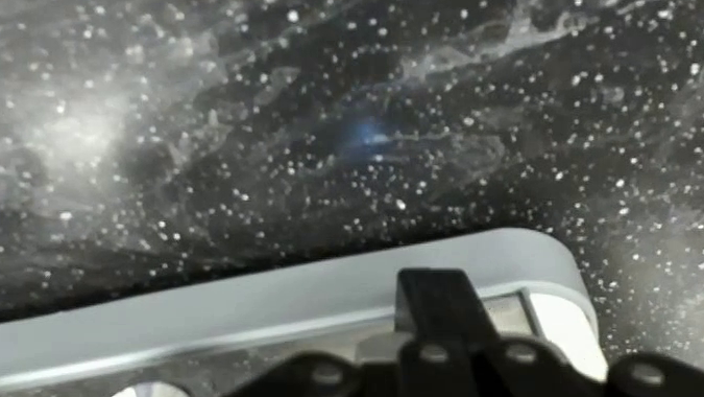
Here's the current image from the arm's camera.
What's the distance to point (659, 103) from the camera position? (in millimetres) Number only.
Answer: 191
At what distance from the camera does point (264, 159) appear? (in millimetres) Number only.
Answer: 182
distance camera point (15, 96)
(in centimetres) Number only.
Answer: 15.9
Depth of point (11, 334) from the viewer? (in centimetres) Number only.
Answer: 18.9
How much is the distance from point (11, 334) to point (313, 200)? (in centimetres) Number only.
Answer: 8.5
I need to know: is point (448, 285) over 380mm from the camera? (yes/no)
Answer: No.
